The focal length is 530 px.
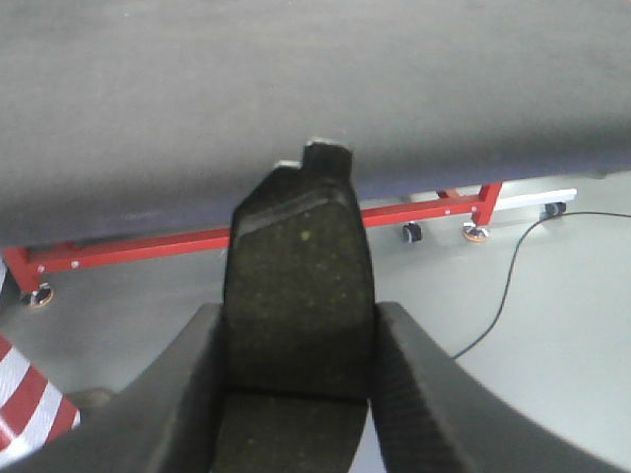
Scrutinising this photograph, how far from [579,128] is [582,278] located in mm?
1170

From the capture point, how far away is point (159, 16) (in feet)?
2.702

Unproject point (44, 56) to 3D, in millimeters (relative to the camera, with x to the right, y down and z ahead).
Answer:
(-381, -252, 719)

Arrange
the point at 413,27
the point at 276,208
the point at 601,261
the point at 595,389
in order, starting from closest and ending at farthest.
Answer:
the point at 276,208 < the point at 413,27 < the point at 595,389 < the point at 601,261

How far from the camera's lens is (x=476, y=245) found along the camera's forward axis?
5.709 ft

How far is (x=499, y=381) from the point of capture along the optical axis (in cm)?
137.7

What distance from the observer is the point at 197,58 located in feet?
2.367

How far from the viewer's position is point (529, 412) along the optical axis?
1323mm

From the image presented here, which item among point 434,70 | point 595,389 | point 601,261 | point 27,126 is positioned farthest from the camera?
point 601,261

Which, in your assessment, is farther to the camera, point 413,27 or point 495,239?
point 495,239

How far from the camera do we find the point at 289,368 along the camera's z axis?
0.376ft

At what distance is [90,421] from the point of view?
0.074m

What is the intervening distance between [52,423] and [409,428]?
1054 mm

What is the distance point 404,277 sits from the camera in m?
1.629

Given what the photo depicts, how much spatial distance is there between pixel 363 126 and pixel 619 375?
118.8 centimetres

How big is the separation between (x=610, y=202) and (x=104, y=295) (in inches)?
68.64

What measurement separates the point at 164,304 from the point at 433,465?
1.505 metres

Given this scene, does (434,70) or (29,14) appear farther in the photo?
(29,14)

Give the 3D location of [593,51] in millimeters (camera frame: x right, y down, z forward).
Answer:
(391, -261, 742)

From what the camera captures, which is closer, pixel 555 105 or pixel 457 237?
pixel 555 105

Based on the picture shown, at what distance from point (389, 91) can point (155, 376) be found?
619 mm

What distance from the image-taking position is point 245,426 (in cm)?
11.5

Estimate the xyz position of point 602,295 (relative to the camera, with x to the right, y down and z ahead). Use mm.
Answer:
(853, 174, 1608)
